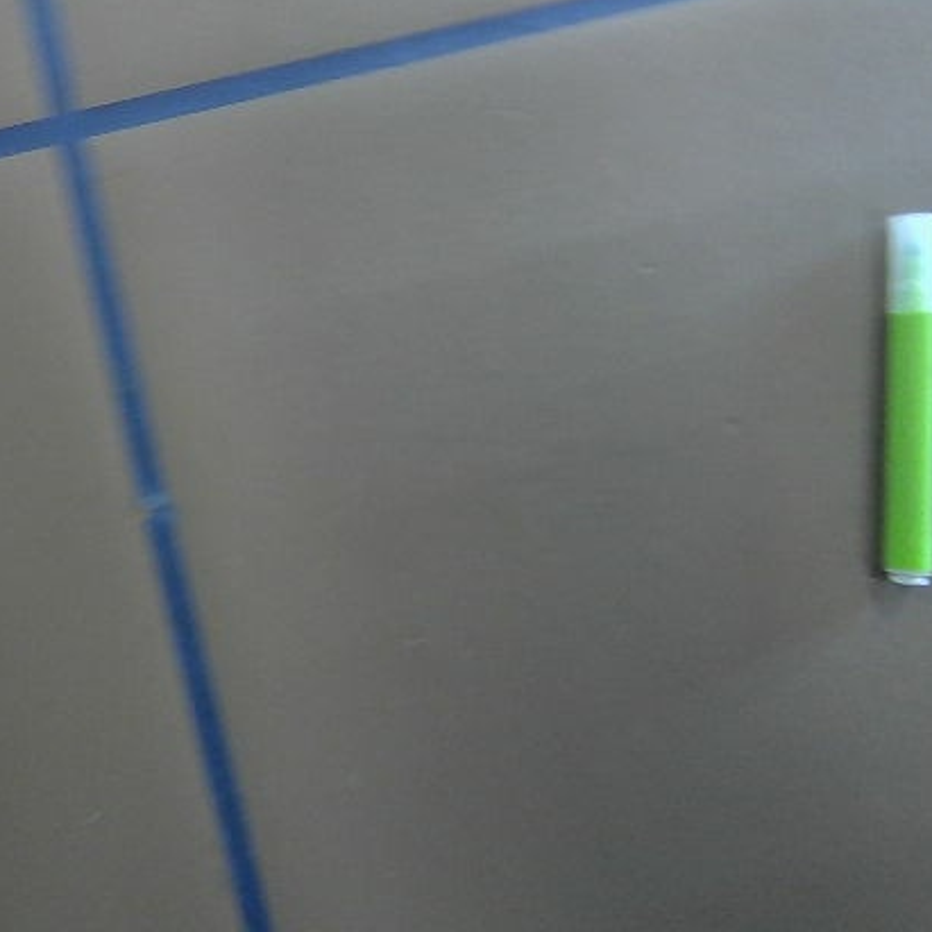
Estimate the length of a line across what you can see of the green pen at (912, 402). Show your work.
Real size ~ 13.5 cm
Edge pixels: (908, 584), (917, 214)
Apparent size = sqrt((917 - 908)**2 + (584 - 214)**2) = 370 px
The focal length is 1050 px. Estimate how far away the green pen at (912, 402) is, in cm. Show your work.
Distance from the camera = focal length * real size / apparent size = 1050 * 13.5 / 370 = 38.3 cm
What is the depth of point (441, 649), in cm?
37.3
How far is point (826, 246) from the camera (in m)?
0.386
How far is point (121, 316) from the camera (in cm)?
36.9
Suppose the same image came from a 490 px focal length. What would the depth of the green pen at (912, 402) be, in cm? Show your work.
Distance from the camera = focal length * real size / apparent size = 490 * 13.5 / 370 = 17.9 cm
